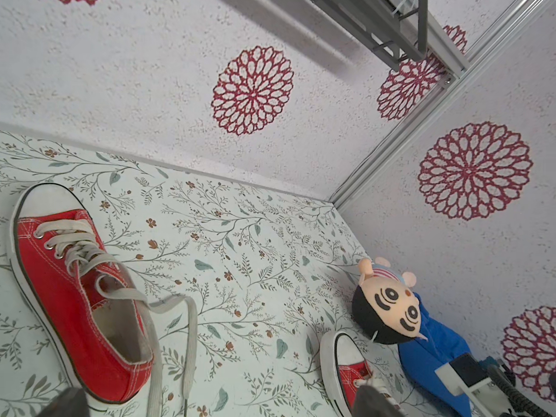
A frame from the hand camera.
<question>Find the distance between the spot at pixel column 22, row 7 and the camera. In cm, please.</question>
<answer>~33.5 centimetres</answer>
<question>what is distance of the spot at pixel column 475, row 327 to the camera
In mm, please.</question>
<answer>~761 millimetres</answer>
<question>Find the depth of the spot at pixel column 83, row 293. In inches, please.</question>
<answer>~9.9 inches</answer>
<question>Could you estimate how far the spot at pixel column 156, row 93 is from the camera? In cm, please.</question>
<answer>~49.4 centimetres</answer>
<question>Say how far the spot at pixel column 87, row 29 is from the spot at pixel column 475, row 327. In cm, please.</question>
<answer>~91.4 centimetres</answer>
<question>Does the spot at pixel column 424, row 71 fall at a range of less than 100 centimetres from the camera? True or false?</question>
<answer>True</answer>
